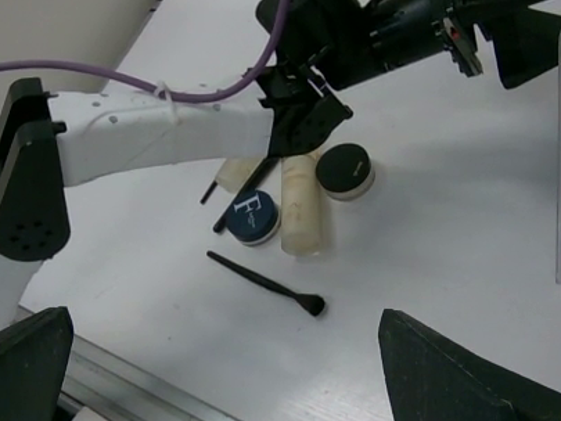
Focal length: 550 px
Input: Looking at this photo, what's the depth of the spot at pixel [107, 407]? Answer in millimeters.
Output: 607 mm
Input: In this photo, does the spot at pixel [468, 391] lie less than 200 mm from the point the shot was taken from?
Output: yes
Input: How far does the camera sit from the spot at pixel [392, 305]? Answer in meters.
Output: 0.54 m
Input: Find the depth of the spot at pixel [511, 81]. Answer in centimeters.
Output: 46 cm
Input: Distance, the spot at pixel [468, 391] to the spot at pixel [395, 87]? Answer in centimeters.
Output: 63 cm
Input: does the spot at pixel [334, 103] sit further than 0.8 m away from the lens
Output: no
